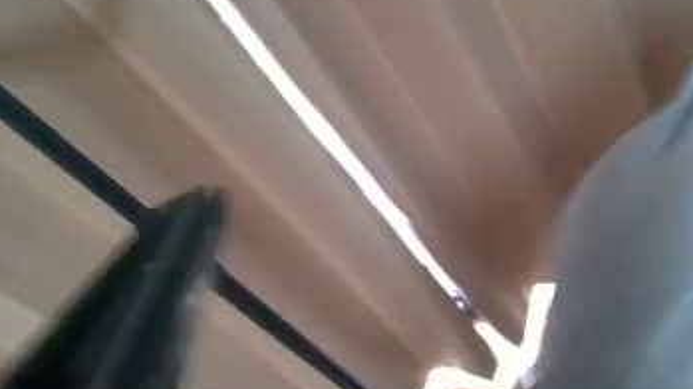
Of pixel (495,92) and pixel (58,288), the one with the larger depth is pixel (495,92).
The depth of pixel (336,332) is 102.2 cm.
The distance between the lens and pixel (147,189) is 74.6 cm.
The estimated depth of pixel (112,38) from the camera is 67.6 cm.
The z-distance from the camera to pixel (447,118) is 87.7 cm.
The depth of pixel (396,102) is 81.2 cm.
